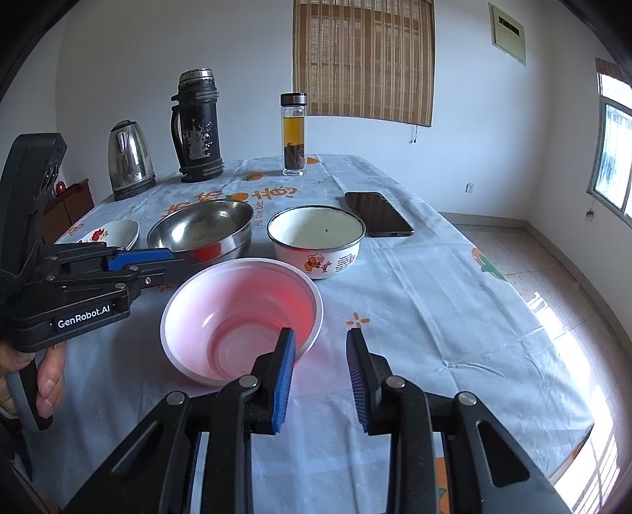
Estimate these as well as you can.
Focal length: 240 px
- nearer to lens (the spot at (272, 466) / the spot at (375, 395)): the spot at (375, 395)
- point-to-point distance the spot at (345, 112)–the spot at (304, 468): 2051 millimetres
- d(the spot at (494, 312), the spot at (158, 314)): 369 millimetres
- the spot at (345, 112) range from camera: 1615 millimetres
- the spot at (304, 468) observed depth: 117 millimetres
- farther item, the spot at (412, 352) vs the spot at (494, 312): the spot at (494, 312)
